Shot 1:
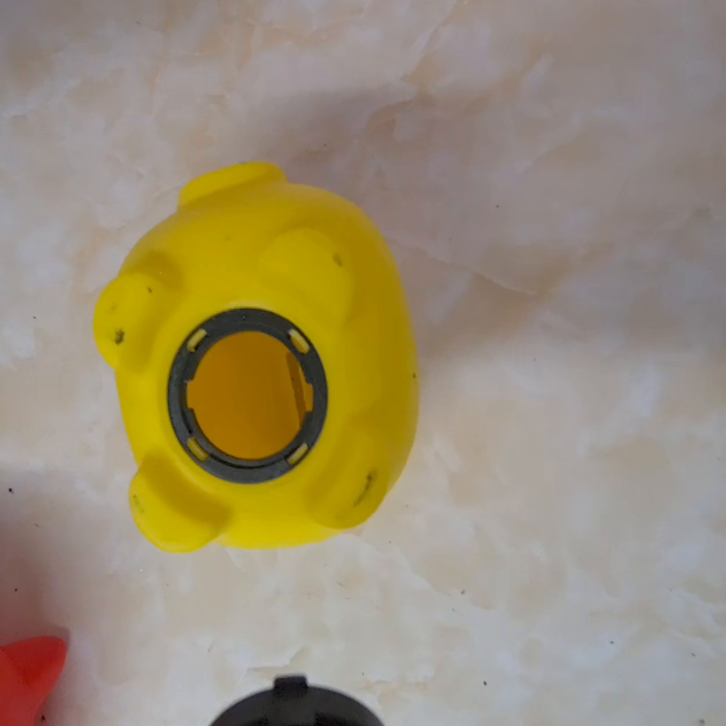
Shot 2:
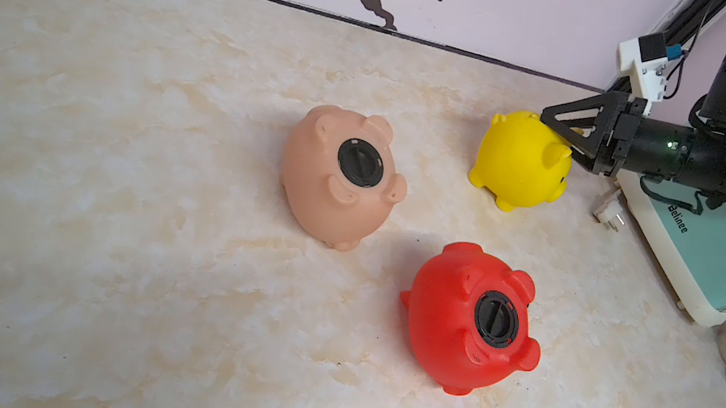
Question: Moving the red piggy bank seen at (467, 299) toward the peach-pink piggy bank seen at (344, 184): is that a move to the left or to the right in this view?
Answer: left

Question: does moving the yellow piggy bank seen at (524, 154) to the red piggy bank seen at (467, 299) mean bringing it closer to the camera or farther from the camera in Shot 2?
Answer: closer

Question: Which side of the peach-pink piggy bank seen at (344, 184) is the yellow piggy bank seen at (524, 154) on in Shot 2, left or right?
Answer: right

